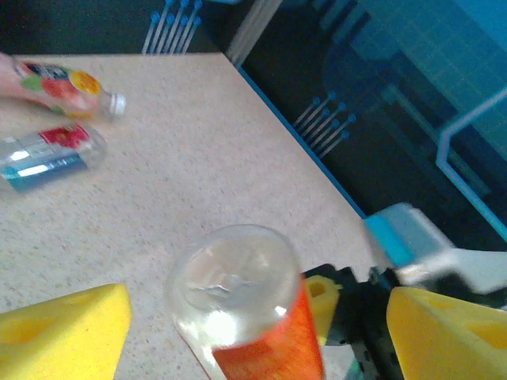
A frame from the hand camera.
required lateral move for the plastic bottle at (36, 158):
left
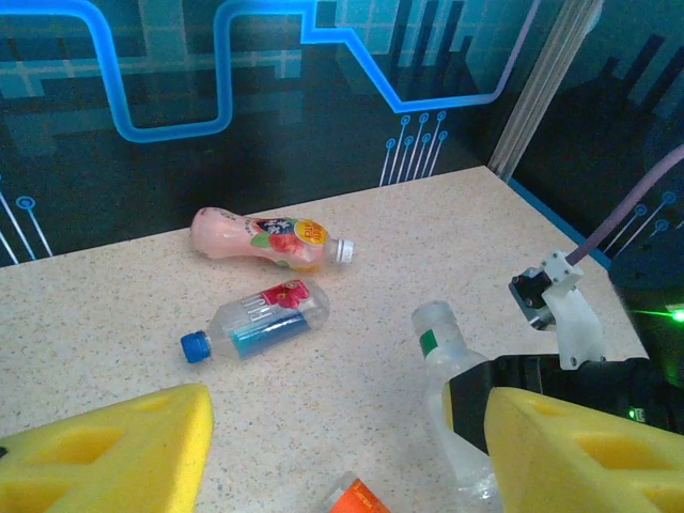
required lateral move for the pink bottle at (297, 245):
left
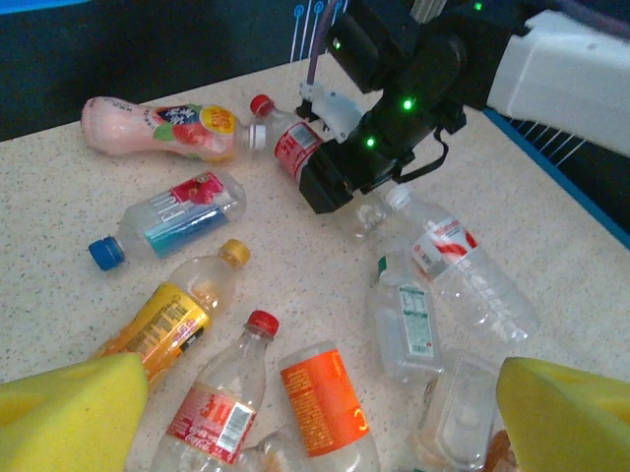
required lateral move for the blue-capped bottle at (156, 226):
left
